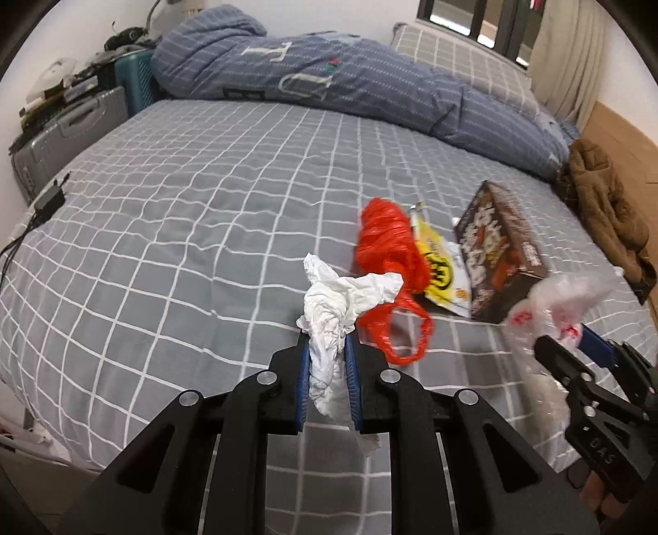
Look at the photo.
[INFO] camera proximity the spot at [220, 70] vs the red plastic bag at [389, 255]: the red plastic bag at [389, 255]
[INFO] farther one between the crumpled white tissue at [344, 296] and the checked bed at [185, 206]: the checked bed
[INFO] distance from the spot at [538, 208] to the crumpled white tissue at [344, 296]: 0.722 m
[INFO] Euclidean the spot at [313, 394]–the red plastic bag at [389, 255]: 0.135 m
